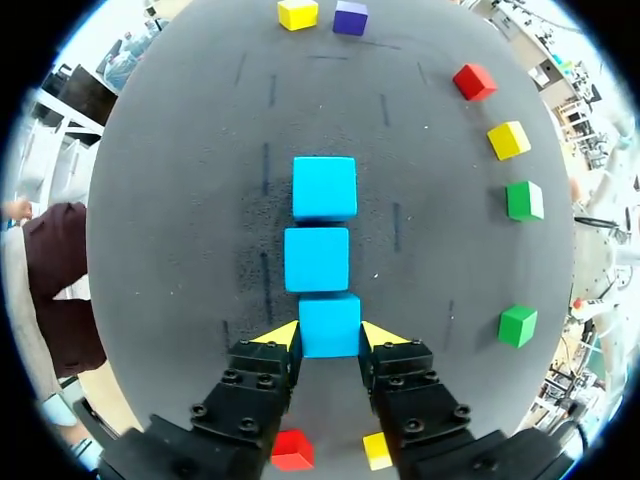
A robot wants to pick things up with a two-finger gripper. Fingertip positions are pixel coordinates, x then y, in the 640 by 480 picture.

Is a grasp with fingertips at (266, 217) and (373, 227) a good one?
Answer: Yes

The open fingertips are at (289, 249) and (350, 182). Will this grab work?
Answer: No

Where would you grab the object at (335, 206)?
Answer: [[273, 222], [366, 230]]

